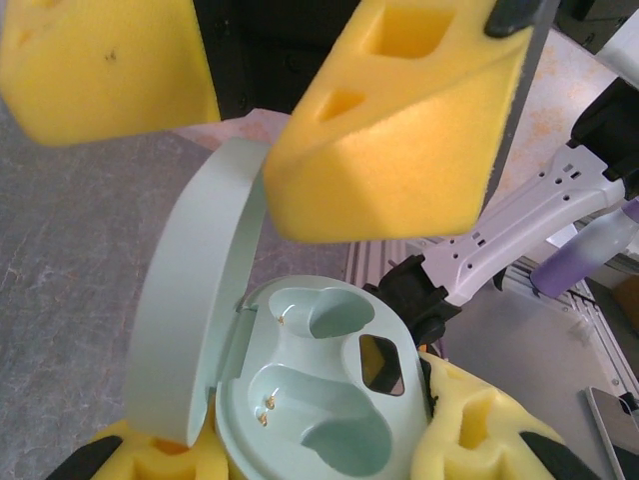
| pixel [577, 368] distance from viewpoint | 0.690 meters |
| pixel [584, 345] ↔ pixel [140, 93] distance | 0.895 meters |
| 3D dist pixel [516, 257] to pixel [577, 368] | 0.439 meters |
| pixel [584, 345] observed depth | 0.751 meters |
| pixel [226, 375]–pixel [577, 244] distance | 0.855 meters |
